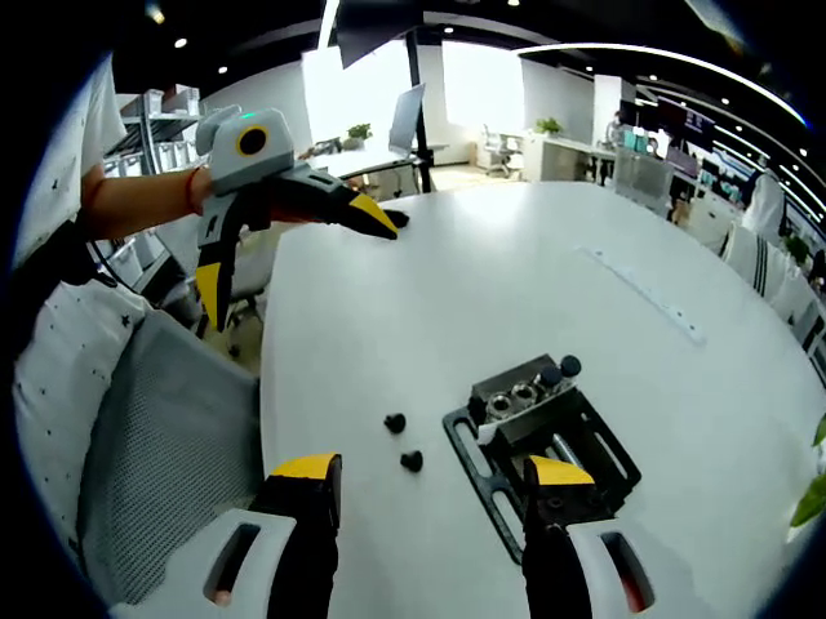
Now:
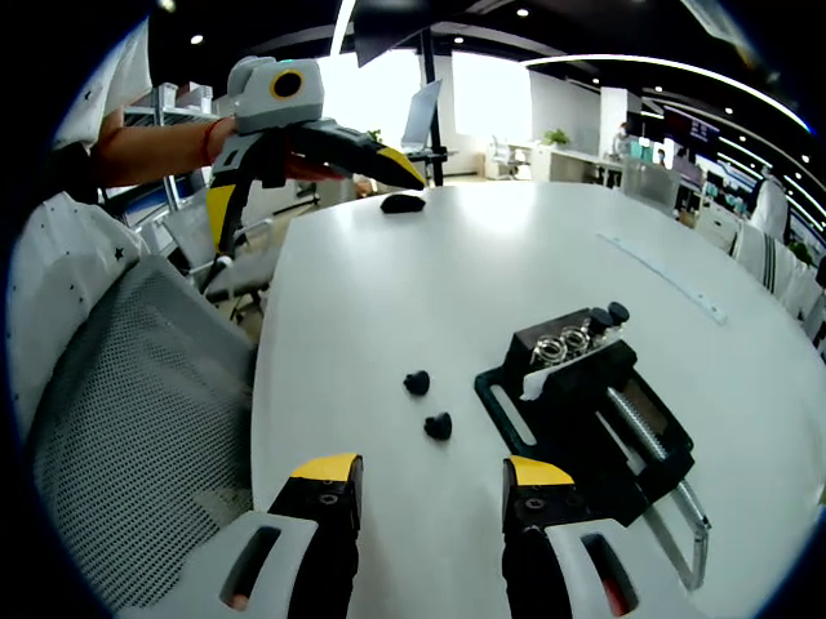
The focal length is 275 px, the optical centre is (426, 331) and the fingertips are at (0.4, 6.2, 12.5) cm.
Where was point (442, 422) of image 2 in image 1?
[414, 459]
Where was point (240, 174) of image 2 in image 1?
[223, 246]
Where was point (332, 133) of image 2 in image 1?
[306, 182]
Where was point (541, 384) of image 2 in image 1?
[492, 434]
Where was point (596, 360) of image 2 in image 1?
[545, 410]
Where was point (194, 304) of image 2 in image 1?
[198, 354]
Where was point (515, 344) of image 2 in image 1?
[474, 394]
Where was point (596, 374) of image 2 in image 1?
[544, 422]
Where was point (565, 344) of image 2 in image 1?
[516, 398]
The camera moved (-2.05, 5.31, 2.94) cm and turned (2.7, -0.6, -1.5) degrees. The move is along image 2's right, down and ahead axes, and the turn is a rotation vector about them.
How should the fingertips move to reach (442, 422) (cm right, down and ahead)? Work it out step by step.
Same point in image 1: (414, 459)
Lens distortion: too large to triangulate
Estimated depth: about 16.8 cm
Right of the camera: about 1.0 cm
Down from the camera: about 5.8 cm
From the fingertips = (right, down, depth) - fingertips = (1.0, 5.8, 16.8) - (0.4, 6.2, 12.5) = (0.6, -0.4, 4.3) cm
Is that point where the fingertips would close? no
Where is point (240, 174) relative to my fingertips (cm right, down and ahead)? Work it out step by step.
Same point in image 1: (223, 246)
Lens distortion: too large to triangulate
Estimated depth: about 13.2 cm
Right of the camera: about -12.6 cm
Down from the camera: about -10.6 cm
From the fingertips = (right, down, depth) - fingertips = (-12.6, -10.6, 13.2) - (0.4, 6.2, 12.5) = (-13.0, -16.8, 0.7) cm
Is that point where the fingertips would close? no
